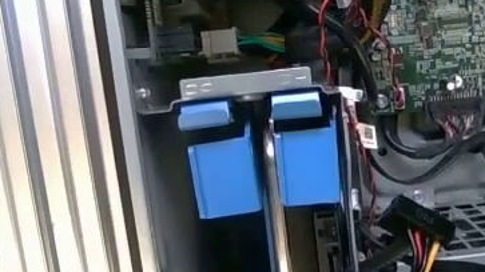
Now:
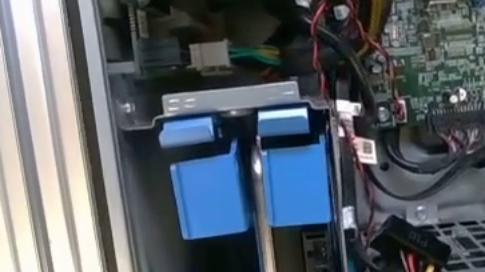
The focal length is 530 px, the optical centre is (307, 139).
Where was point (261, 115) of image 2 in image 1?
[274, 99]
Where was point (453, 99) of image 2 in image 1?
[450, 86]
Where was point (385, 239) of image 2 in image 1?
[393, 217]
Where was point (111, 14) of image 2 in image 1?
[127, 1]
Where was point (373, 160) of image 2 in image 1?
[374, 145]
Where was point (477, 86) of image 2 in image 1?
[473, 73]
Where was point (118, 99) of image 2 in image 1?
[134, 84]
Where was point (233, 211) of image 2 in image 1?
[247, 191]
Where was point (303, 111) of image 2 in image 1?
[315, 95]
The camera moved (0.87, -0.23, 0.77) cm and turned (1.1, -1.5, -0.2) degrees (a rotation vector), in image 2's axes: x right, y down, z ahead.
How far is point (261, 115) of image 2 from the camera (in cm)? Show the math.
In image 1: (274, 99)
Lens distortion: small
With the camera's turn undone = (274, 99) rotated by (-1.1, 1.5, 0.2) degrees = (288, 109)
Shift in x = 288 - 261 = 27 px
Pixels from centre = 288 - 307 = -19 px
Depth = (focal length · move right - pixels from centre · move ahead) / shift = (530 · 0.87 - (-19) · 0.77) / 27 = (461.1 - (-14.63)) / 27 = 475.73 / 27 = 17.6 cm
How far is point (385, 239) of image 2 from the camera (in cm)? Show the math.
In image 1: (393, 217)
Lens distortion: small
With the camera's turn undone = (393, 217) rotated by (-1.1, 1.5, 0.2) degrees = (407, 228)
Shift in x = 407 - 385 = 22 px
Pixels from centre = 407 - 307 = 100 px
Depth = (focal length · move right - pixels from centre · move ahead) / shift = (530 · 0.87 - 100 · 0.77) / 22 = (461.1 - 77) / 22 = 384.1 / 22 = 17.5 cm
